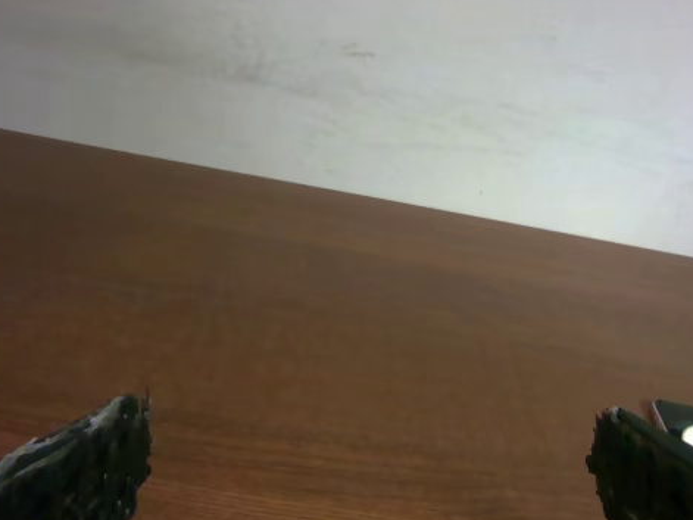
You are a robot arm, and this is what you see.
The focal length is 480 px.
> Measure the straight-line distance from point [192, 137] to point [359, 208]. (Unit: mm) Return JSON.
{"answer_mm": 227}
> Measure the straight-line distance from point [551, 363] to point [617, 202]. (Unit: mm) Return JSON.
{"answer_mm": 318}
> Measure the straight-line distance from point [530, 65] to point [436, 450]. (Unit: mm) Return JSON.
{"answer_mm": 437}
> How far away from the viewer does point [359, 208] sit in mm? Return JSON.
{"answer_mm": 594}
